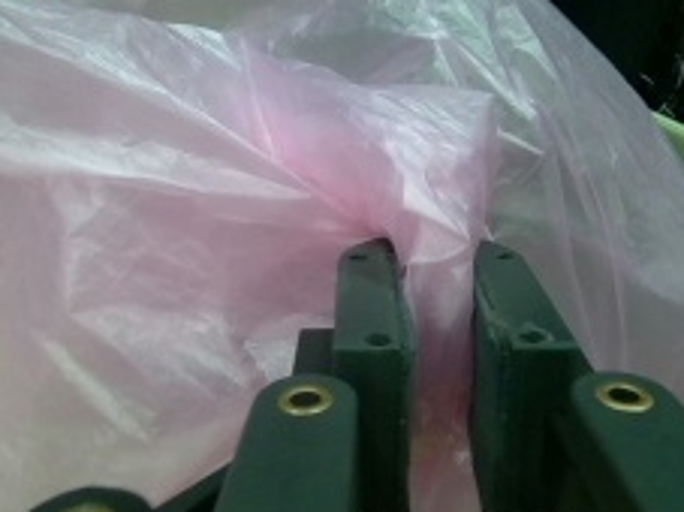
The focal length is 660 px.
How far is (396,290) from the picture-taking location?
0.289 feet

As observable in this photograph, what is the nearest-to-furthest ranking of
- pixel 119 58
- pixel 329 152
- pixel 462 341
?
pixel 462 341
pixel 329 152
pixel 119 58

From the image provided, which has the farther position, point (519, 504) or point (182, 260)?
point (182, 260)

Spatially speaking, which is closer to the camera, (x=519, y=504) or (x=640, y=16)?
(x=519, y=504)

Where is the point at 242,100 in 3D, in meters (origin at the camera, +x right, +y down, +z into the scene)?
(-0.019, -0.030, 0.125)

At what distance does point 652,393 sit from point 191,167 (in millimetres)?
88

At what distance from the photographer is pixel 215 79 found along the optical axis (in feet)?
0.42

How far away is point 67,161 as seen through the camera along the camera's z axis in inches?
5.10

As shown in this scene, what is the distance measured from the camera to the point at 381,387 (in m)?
0.07

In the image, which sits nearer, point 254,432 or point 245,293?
point 254,432

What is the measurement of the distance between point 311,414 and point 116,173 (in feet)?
0.25

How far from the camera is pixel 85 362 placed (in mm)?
118

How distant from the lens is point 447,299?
0.09 meters

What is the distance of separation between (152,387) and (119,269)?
0.073 ft

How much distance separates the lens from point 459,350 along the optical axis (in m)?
0.09

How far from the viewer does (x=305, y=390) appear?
7.0 centimetres

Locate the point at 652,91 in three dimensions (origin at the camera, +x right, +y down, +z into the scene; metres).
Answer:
(0.802, -0.425, 1.645)

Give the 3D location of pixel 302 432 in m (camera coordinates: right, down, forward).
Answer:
(-0.004, 0.017, 0.064)

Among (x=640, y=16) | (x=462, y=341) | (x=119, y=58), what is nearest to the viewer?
(x=462, y=341)

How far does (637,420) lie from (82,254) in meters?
0.10

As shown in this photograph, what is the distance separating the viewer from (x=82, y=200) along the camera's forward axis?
0.411ft

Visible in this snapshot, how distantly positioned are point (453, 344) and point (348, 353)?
0.069ft
